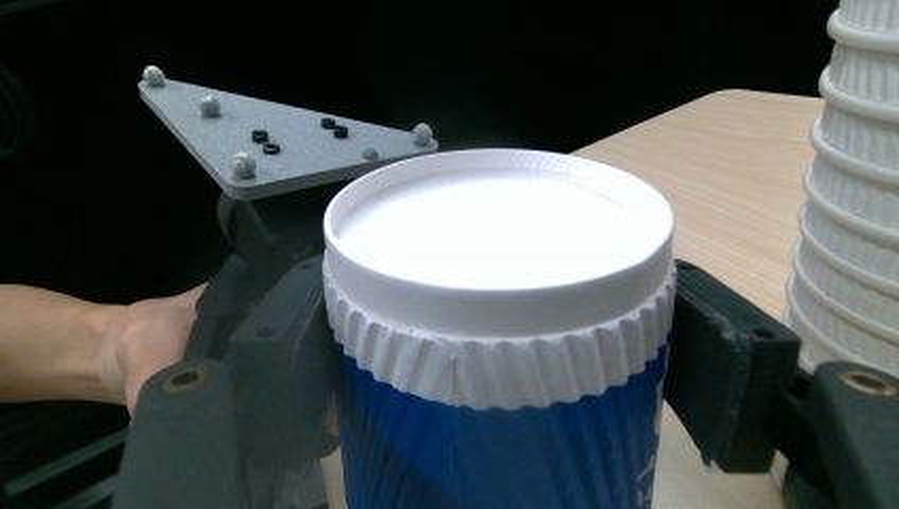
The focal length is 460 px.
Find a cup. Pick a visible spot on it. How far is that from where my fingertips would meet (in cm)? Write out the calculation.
Where the fingertips would meet: pixel (484, 289), depth ≈ 11.2 cm
Cup: pixel (501, 274), depth ≈ 6.2 cm
Ahead = object depth - fingertip depth = 6.2 - 11.2 = -5.0 cm
Right of the fingertips ≈ -0.2 cm
Down from the fingertips ≈ -0.6 cm
Total distance = √(ahead² + right² + down²) = √((-5.0)² + (-0.2)² + (-0.6)²) = 5.0 cm
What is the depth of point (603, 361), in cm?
6.3
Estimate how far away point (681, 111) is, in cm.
55.9
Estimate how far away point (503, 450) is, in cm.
6.4
